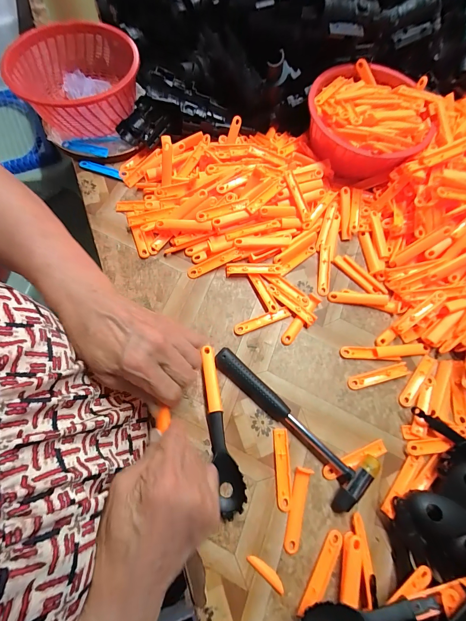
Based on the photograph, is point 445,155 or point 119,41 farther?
point 119,41

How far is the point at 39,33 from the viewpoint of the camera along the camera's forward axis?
419 millimetres

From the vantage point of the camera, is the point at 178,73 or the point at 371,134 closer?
the point at 371,134

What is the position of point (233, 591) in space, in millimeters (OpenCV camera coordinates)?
(1, 264, 266)

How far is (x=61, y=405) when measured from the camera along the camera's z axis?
204 millimetres

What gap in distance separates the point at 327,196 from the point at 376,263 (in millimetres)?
121

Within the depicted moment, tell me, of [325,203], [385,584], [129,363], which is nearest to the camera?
[129,363]

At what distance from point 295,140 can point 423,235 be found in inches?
9.31

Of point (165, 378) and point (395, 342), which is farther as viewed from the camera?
point (395, 342)

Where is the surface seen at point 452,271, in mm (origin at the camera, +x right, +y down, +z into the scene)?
(287, -50, 370)

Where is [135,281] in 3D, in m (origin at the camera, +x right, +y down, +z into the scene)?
(-0.128, -0.038, 0.372)

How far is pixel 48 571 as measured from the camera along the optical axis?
15.9 cm

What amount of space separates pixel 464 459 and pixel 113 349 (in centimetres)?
36.4

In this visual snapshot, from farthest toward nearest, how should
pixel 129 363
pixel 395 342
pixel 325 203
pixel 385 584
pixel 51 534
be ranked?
pixel 325 203 > pixel 395 342 > pixel 385 584 > pixel 129 363 > pixel 51 534

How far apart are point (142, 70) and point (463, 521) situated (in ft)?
2.446

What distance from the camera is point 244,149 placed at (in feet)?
1.370

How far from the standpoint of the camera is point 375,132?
15.51 inches

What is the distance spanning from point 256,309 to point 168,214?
179 mm

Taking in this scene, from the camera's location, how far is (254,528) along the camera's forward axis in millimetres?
284

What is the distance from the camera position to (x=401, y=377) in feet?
1.148

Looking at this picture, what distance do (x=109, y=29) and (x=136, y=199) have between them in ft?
0.847

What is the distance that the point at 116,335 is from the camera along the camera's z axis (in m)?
0.241

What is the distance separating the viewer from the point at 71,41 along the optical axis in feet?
1.467
